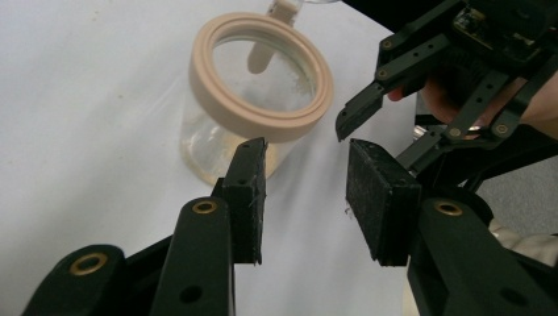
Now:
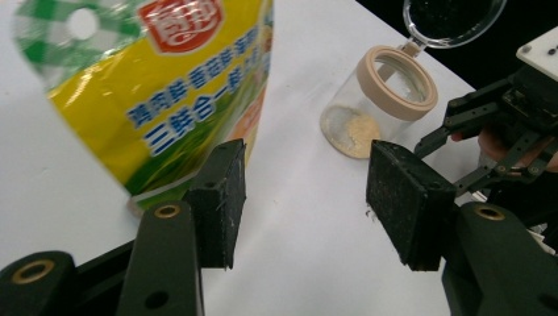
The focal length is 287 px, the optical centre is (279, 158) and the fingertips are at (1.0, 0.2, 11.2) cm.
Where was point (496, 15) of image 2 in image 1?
out of view
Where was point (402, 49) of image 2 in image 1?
[268, 13]
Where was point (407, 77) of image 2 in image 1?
[288, 56]
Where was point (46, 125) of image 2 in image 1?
out of view
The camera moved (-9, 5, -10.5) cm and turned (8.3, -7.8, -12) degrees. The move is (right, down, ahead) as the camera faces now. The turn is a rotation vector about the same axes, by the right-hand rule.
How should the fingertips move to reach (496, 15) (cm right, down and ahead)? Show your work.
In image 1: out of view, so can't triangulate
Depth ≈ 24.6 cm
Right of the camera ≈ 18.9 cm
Down from the camera ≈ -12.4 cm
From the fingertips = (right, down, depth) − fingertips = (18.9, -12.4, 24.6) − (1.0, 0.2, 11.2) = (17.9, -12.6, 13.4) cm
Between the fingers? no
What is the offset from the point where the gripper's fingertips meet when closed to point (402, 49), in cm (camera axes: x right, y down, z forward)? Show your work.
In image 1: (268, 13)
Lens distortion: small
Without the rotation = (268, 13) rotated by (-8.3, 7.8, 12) degrees = (331, 65)
Parallax in x = 331 − 402 = -71 px
Pixels from centre = 331 − 279 = 52 px
Depth = (focal length × move right − pixels from centre × move ahead) / parallax = (287 × (-9) − 52 × (-10.5)) / (-71) = (-2583 − (-546)) / (-71) = -2037 / (-71) = 28.7 cm
Right of the camera ≈ 12.4 cm
Down from the camera ≈ -11.0 cm
From the fingertips = (right, down, depth) − fingertips = (12.4, -11.0, 28.7) − (1.0, 0.2, 11.2) = (11.4, -11.2, 17.5) cm
Between the fingers? no
